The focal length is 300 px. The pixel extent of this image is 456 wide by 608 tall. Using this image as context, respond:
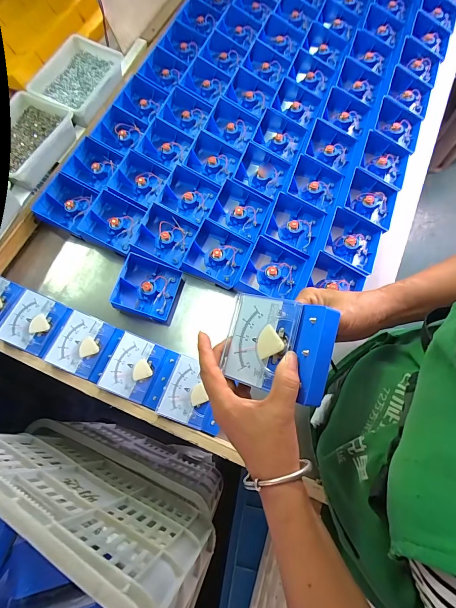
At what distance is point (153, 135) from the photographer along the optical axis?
2.028 feet

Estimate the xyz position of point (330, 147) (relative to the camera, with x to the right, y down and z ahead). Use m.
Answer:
(0.192, -0.293, 0.564)

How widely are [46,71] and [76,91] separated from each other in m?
0.076

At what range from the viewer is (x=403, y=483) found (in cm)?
17.9

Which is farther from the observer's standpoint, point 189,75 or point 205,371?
point 189,75

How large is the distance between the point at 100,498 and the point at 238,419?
34.1cm

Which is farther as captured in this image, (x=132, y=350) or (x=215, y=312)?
(x=215, y=312)

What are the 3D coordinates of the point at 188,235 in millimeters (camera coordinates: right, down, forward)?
(-71, -124, 546)

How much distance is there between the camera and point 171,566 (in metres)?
0.360

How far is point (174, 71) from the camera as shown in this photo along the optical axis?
0.655 m

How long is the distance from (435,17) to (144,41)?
2.141 feet

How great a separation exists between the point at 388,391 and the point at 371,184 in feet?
1.320

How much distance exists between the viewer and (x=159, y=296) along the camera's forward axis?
0.501 meters

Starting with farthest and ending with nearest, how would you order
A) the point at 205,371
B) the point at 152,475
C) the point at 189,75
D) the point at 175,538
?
the point at 189,75
the point at 152,475
the point at 175,538
the point at 205,371

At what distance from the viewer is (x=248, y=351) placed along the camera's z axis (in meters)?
0.306

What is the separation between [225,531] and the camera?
0.973 metres

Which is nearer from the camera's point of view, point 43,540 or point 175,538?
point 43,540

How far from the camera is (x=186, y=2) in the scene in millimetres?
688

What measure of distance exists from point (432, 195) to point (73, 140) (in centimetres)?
160.9

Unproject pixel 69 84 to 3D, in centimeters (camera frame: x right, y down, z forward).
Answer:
(-31.9, -44.2, 60.6)

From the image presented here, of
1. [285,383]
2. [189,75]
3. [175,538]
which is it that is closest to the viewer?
[285,383]

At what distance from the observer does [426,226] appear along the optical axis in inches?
54.87

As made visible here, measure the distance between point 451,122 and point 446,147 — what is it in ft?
0.450
